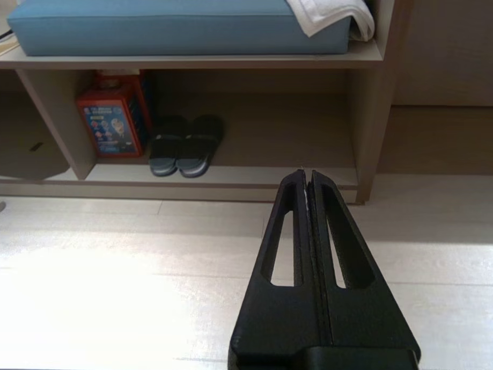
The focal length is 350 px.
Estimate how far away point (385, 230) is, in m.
0.937
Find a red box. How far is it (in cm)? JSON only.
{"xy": [109, 108], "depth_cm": 94.9}
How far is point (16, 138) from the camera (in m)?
1.142
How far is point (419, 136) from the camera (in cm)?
121.4
